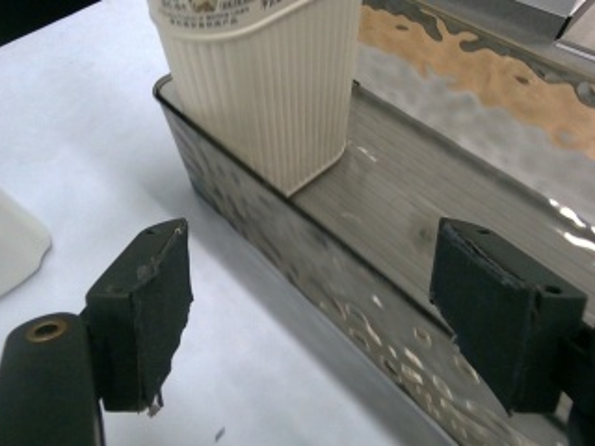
<question>Taking pixel (207, 223) as the closer one, how much farther is pixel (132, 131)? In centimetres, please. Just the number.</question>
<answer>4.6</answer>
<question>Please tell me the depth of the cream ribbed bottle at pixel (274, 84) as seen from the camera. In centimetres, please. Just the number.</question>
<answer>17.4</answer>
<question>Between pixel (186, 77) and pixel (51, 249), which is at greater depth?</question>
<answer>pixel (51, 249)</answer>
<question>Which one is farther, camera-wise: the metal tray at pixel (402, 223) or pixel (534, 45)?</question>
<answer>pixel (534, 45)</answer>
<question>I need the actual distance from the cream ribbed bottle at pixel (274, 84) to the metal tray at pixel (402, 223), not the on-screen one. In centimetres, please. Just the number.</question>
<answer>11.3</answer>
